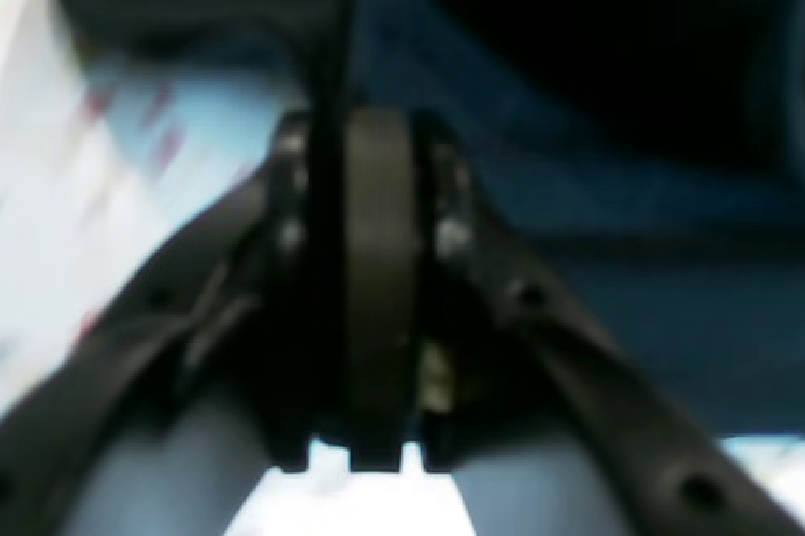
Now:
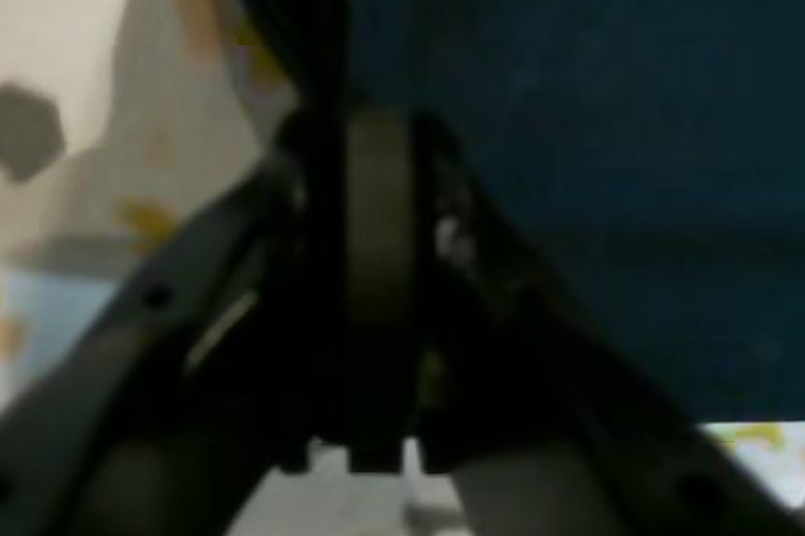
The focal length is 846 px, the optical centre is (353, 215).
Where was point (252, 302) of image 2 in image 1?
on the gripper
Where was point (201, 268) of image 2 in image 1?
on the gripper
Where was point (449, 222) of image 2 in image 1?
on the gripper
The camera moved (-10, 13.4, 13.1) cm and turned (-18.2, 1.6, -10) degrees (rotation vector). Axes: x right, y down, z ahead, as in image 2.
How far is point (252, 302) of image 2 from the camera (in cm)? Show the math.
Match in image 1: it moves with the camera, so can't triangulate
Depth: about 8.8 cm
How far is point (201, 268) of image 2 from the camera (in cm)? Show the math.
Match in image 1: it moves with the camera, so can't triangulate
Depth: about 9.0 cm
